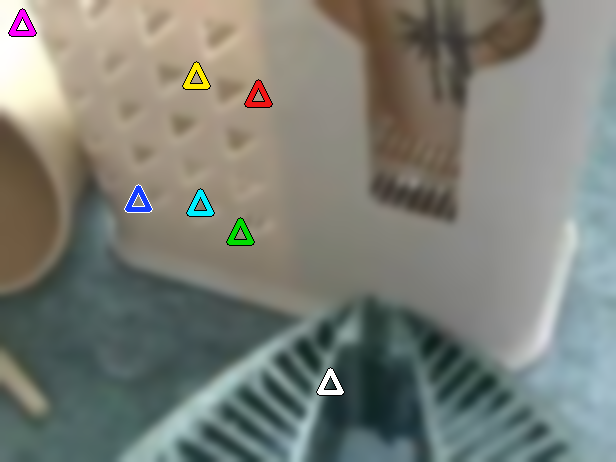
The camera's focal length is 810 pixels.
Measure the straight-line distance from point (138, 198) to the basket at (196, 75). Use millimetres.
approx 59 millimetres
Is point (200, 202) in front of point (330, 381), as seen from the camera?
No
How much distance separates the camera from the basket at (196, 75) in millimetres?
Close to 193 millimetres.
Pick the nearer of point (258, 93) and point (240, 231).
Pretty sure it's point (258, 93).
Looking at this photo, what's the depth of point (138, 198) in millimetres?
Its depth is about 241 millimetres.
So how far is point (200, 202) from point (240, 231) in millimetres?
It's about 13 millimetres.
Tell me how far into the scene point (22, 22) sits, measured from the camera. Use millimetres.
Estimated at 247 millimetres.
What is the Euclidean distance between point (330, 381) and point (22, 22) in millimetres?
Approximately 177 millimetres.
